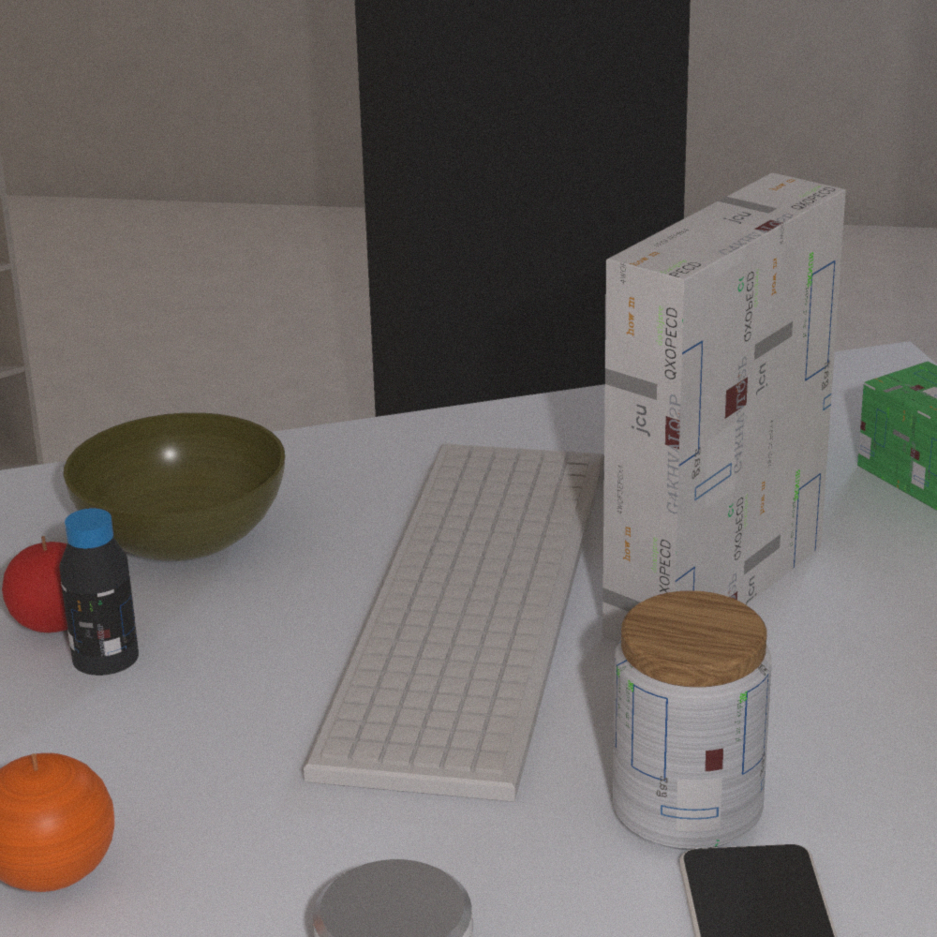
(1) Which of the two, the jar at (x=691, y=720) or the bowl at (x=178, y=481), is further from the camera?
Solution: bowl
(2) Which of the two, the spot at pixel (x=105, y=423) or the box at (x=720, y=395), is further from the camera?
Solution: spot at pixel (x=105, y=423)
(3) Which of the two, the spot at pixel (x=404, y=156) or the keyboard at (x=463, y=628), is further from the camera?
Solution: spot at pixel (x=404, y=156)
